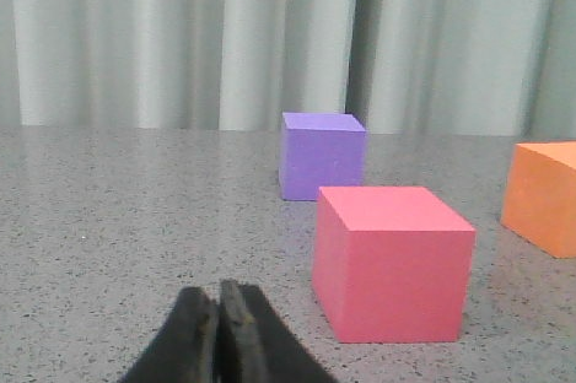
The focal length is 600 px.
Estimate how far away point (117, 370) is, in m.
0.271
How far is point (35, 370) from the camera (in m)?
0.270
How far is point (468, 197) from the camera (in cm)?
50.7
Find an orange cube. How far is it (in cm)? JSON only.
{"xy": [555, 206], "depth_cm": 39.6}
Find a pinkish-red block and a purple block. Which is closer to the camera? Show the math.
Pinkish-red block: at (392, 247), depth ≈ 27.9 cm
Purple block: at (323, 145), depth ≈ 46.8 cm
Depths: 27.9 < 46.8
Closer: pinkish-red block
